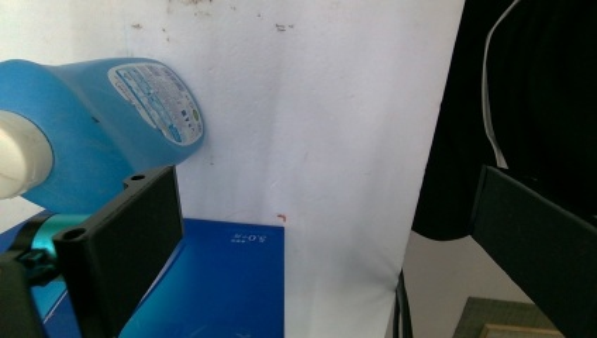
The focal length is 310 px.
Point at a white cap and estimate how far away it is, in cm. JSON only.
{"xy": [21, 162], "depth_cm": 11.0}
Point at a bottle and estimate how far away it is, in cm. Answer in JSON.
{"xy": [106, 133], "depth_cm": 14.3}
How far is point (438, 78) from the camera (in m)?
0.297
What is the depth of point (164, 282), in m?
0.237
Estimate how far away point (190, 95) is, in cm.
29.0
